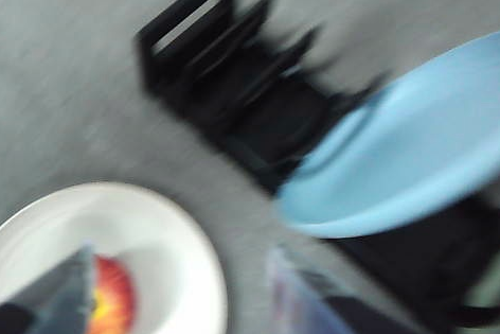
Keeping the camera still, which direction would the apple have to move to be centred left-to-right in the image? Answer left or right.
Right
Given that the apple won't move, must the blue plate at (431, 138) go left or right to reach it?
Left
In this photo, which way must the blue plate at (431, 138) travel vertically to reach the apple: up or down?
Down
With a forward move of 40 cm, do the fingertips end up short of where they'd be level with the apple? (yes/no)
No
